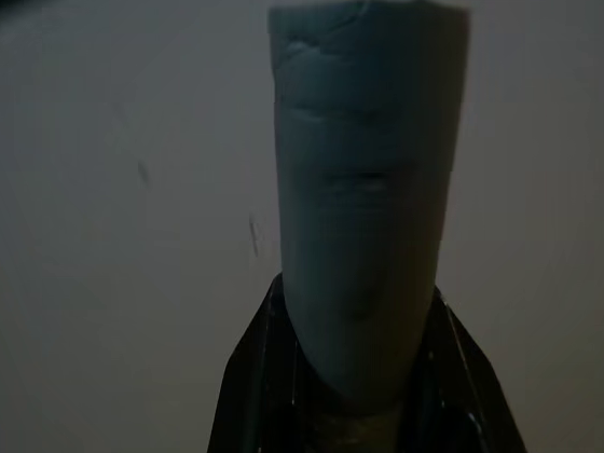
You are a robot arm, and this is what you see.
Find the distance between the spot at pixel (458, 397) and the camera.
(A) 64 mm (B) 29 mm (C) 43 mm
A

How far away does the spot at pixel (297, 395) sit from the point where this was shot?
(A) 65 mm (B) 39 mm (C) 109 mm (D) 181 mm
A

What's the camera's distance to the broom handle at pixel (366, 214)?
(A) 57 mm (B) 32 mm
A

Depth reading at the spot at pixel (355, 369)?
(A) 106 mm (B) 67 mm
B

How far back from the lens is the spot at pixel (285, 345)?
(A) 114 mm (B) 72 mm
B

does the camera sit more than 160 mm from the spot at pixel (358, 351)
(A) No (B) Yes
A

what depth is the spot at pixel (381, 92) at
(A) 18 mm (B) 32 mm (C) 54 mm (D) 11 mm
C

Quick check: how far is the spot at pixel (358, 351) from the broom handle at pixel (366, 214)? (in mm)
22 mm

